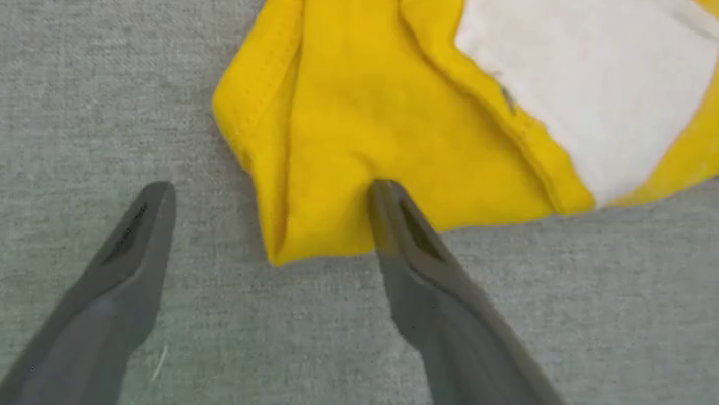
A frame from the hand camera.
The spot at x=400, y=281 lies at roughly 9.0 cm from the camera.
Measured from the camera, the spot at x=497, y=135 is 11.2 cm away.
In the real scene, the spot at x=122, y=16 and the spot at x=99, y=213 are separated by 4.4 cm, point to point.
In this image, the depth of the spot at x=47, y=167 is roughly 9.4 cm.
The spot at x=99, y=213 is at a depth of 9.6 cm.
